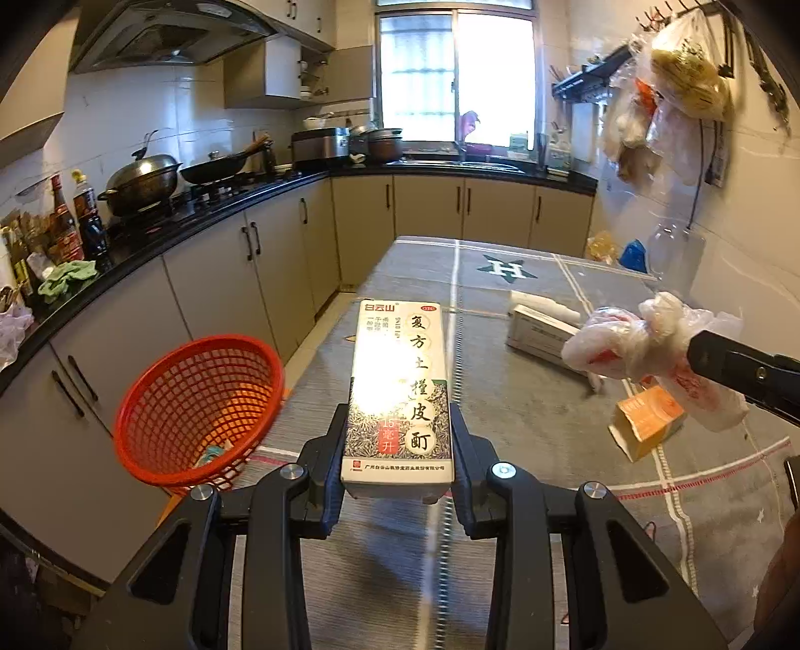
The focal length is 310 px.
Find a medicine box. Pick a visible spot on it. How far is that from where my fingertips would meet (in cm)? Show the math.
Where the fingertips would meet: at (397, 412), depth ≈ 13.1 cm
Medicine box: at (399, 390), depth ≈ 10.2 cm
Ahead = object depth − fingertip depth = 10.2 − 13.1 = -2.9 cm
Right of the fingertips ≈ 0.1 cm
Down from the fingertips ≈ -1.5 cm
Distance = √(ahead² + right² + down²) = √((-2.9)² + 0.1² + (-1.5)²) = 3.3 cm
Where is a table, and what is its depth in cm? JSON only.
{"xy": [380, 575], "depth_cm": 13.9}
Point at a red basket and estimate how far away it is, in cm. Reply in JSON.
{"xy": [195, 385], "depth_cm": 33.1}
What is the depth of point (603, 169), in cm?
109.9
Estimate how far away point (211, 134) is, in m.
1.131
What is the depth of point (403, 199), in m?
1.510
